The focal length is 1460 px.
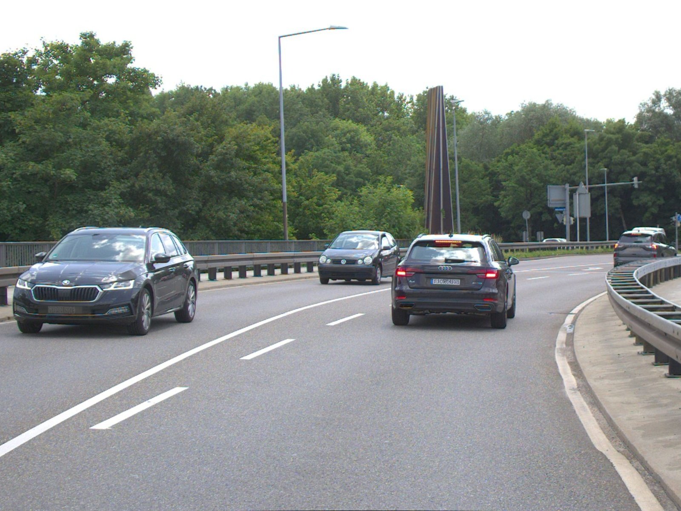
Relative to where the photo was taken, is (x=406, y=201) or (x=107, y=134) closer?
(x=107, y=134)

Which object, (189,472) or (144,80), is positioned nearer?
(189,472)

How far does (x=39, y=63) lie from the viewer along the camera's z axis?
54.7 meters

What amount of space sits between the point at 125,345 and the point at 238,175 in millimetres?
34164

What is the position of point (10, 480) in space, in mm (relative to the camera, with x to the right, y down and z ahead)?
(-1989, 1344, 8817)

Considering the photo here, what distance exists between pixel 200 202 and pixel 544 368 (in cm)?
3722

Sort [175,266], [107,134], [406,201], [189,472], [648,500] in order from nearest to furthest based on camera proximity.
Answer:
[648,500] < [189,472] < [175,266] < [107,134] < [406,201]

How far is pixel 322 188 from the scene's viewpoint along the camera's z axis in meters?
67.9

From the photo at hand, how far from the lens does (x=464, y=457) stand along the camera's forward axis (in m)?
9.93

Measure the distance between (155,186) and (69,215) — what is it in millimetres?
3264

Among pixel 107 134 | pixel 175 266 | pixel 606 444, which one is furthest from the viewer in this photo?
pixel 107 134

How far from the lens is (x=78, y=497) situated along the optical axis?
327 inches

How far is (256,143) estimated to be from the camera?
182ft

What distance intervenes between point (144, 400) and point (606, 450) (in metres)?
4.36

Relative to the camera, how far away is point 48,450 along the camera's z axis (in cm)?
1008

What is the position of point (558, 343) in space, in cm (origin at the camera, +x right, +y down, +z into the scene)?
(295, 119, 1970)

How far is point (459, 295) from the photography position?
21270 millimetres

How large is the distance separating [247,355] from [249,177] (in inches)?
1421

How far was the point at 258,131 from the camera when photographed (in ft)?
173

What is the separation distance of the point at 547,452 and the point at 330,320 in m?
13.6

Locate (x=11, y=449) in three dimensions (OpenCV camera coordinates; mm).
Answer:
(-2214, 1296, 9841)

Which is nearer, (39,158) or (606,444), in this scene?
(606,444)

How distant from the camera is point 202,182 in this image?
54.7m
